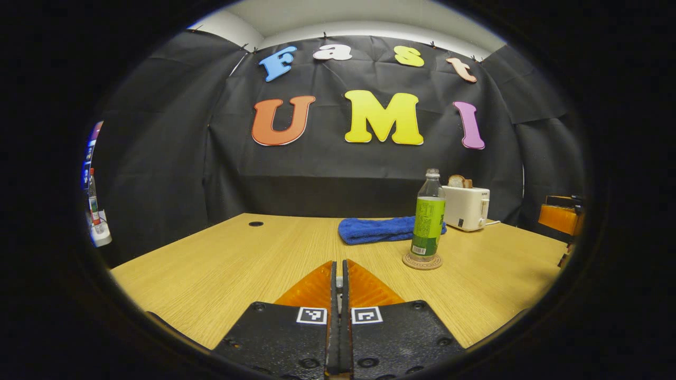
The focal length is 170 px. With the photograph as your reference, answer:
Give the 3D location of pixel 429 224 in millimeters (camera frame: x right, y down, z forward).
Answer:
(164, 62, 268)

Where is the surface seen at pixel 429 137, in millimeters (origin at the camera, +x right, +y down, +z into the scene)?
(397, -277, 613)

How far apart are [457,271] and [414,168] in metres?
0.501

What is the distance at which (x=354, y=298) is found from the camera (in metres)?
0.086

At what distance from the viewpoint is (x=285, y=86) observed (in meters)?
0.659

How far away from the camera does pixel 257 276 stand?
0.232 metres

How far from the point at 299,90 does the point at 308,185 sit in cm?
53.6

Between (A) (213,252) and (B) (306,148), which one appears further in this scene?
(B) (306,148)

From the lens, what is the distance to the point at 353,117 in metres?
0.641

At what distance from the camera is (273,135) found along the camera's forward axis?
66.7cm

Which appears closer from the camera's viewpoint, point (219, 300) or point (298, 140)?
point (219, 300)

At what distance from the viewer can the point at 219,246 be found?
32.0cm

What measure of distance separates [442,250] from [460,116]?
739 millimetres

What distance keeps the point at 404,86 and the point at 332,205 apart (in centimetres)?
72.9

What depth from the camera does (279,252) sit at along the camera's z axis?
34.0 cm

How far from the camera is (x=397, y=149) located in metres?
0.631

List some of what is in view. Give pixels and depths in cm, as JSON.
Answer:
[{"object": "folded blue towel", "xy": [377, 230], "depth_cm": 41.8}, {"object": "white toaster", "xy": [467, 207], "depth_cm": 40.8}, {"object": "coaster", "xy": [422, 260], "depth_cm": 27.8}, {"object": "bottle", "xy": [428, 216], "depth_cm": 26.8}]

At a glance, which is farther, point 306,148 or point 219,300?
point 306,148
